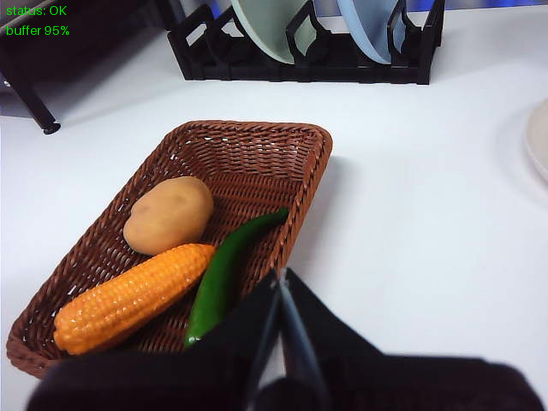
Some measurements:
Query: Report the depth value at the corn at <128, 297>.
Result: Approximately 307 mm.
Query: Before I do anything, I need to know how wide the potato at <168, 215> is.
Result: Approximately 85 mm.
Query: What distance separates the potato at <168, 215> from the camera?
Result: Approximately 349 mm.
